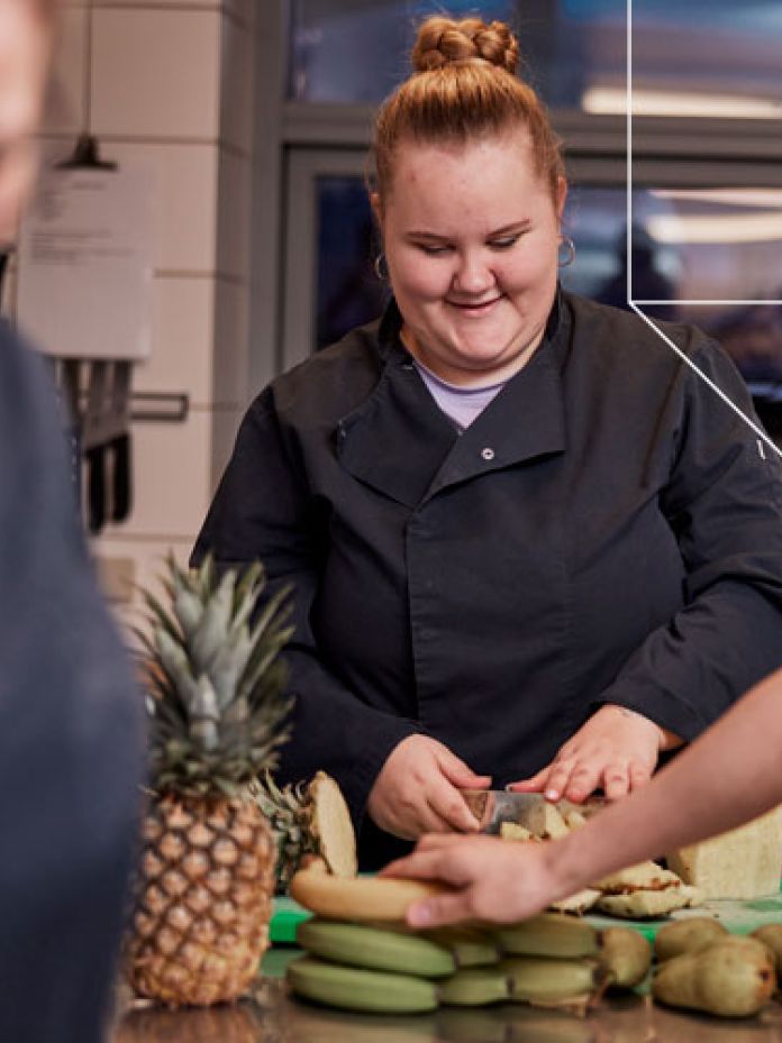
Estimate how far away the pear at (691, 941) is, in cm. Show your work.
Opposite edges: (654, 955), (728, 929)
True size ≈ 5.6 cm
Apparent size = √((728 − 654)² + (955 − 929)²) = 78 px
Focal length ≈ 1990 px
Distance = focal length × true size ÷ apparent size = 1990 × 5.6 ÷ 78 = 142.9 cm
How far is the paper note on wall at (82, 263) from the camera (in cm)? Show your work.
Opposite edges: (87, 168), (87, 358)
True size ≈ 32.0 cm
Apparent size = 358 − 168 = 190 px
Distance = focal length × true size ÷ apparent size = 1990 × 32.0 ÷ 190 = 335.2 cm
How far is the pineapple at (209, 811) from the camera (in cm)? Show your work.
Opposite edges: (220, 564), (201, 1008)
True size ≈ 30.5 cm
Apparent size = √((220 − 201)² + (1008 − 564)²) = 444 px
Distance = focal length × true size ÷ apparent size = 1990 × 30.5 ÷ 444 = 136.7 cm
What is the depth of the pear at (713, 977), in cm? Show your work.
Opposite edges: (653, 977), (775, 977)
True size ≈ 8.3 cm
Apparent size = 775 − 653 = 122 px
Distance = focal length × true size ÷ apparent size = 1990 × 8.3 ÷ 122 = 135.4 cm
